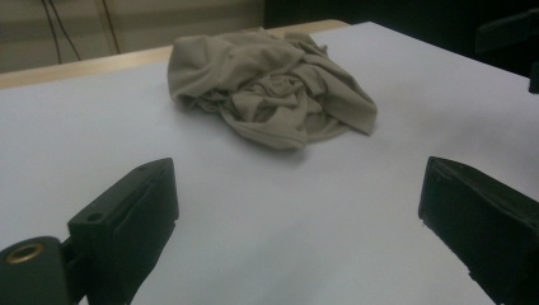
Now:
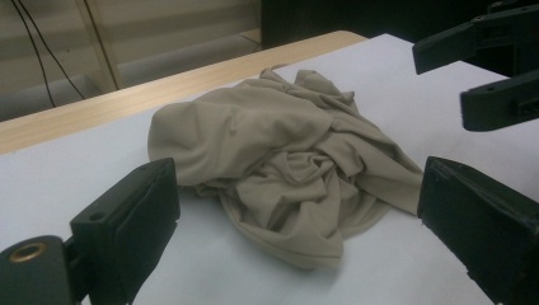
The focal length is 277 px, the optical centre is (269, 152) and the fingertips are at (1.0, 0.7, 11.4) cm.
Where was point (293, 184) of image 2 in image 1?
[273, 96]
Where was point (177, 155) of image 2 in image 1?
[189, 73]
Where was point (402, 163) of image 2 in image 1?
[358, 92]
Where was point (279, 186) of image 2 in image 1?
[262, 96]
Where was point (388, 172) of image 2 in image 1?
[345, 94]
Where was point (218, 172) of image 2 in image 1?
[219, 81]
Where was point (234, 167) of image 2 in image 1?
[231, 80]
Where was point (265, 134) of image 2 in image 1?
[254, 58]
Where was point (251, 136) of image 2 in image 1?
[244, 59]
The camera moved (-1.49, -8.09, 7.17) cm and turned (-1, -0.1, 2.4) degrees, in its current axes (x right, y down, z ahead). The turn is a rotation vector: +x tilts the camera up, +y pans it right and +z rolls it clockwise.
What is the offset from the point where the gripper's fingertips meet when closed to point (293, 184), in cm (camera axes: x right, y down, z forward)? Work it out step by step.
Match in image 1: (273, 96)
Lens distortion: small
Without the rotation = (273, 96) rotated by (1, 0.1, -2.4) degrees = (271, 91)
Shift in y = 91 - 184 = -93 px
Pixels from centre = 91 - 152 = -61 px
Depth = (focal length * move down - pixels from centre * move ahead) / shift = (277 * (-8.09) - (-61) * 7.17) / (-93) = (-2240.93 - (-437.37)) / (-93) = -1803.56 / (-93) = 19.4 cm
Right of the camera = (x - centre x) * depth / focal length = (293 - 269) * 19.4 / 277 = 1.7 cm
Down from the camera = (y - centre y) * depth / focal length = (184 - 152) * 19.4 / 277 = 2.2 cm
Offset = (right, down, depth) - fingertips = (1.7, 2.2, 19.4) - (1.0, 0.7, 11.4) = (0.7, 1.5, 8.0) cm
Would the fingertips close on that exact spot? no
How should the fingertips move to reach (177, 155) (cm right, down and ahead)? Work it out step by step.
Match in image 1: (189, 73)
Lens distortion: small
Without the rotation = (189, 73) rotated by (1, 0.1, -2.4) degrees = (186, 71)
Shift in y = 71 - 155 = -84 px
Pixels from centre = 71 - 152 = -81 px
Depth = (focal length * move down - pixels from centre * move ahead) / shift = (277 * (-8.09) - (-81) * 7.17) / (-84) = (-2240.93 - (-580.77)) / (-84) = -1660.16 / (-84) = 19.8 cm
Right of the camera = (x - centre x) * depth / focal length = (177 - 269) * 19.8 / 277 = -6.6 cm
Down from the camera = (y - centre y) * depth / focal length = (155 - 152) * 19.8 / 277 = 0.2 cm
Offset = (right, down, depth) - fingertips = (-6.6, 0.2, 19.8) - (1.0, 0.7, 11.4) = (-7.6, -0.5, 8.4) cm
Would the fingertips close on that exact spot? no
